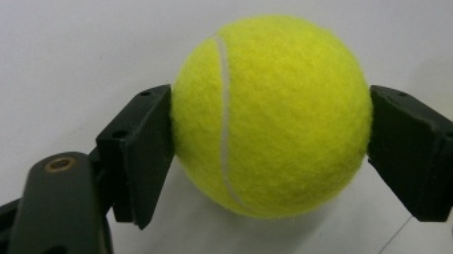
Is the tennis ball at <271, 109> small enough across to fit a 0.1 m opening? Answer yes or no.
Yes
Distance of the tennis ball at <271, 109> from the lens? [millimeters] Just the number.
78
